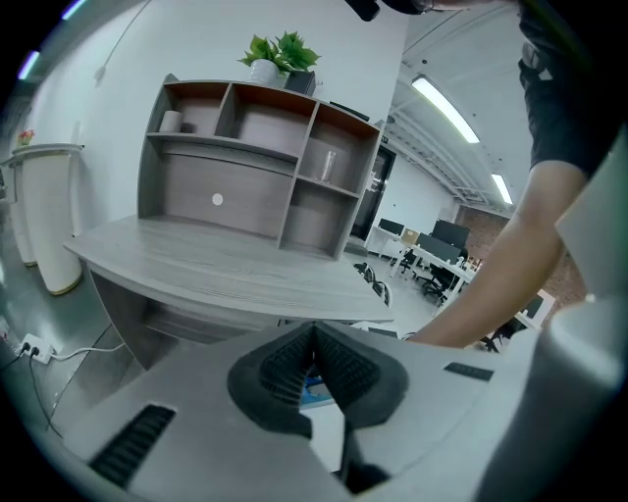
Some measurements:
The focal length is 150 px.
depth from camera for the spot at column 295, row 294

It's roughly 33.1 centimetres from the lens.

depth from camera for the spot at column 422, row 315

It's roughly 177.8 centimetres from the lens.

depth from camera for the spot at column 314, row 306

It's roughly 31.2 centimetres from the lens.

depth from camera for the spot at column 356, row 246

It's roughly 352.2 centimetres from the lens.

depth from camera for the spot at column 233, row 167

It's roughly 51.9 centimetres from the lens.

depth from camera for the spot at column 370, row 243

It's roughly 388.8 centimetres from the lens.

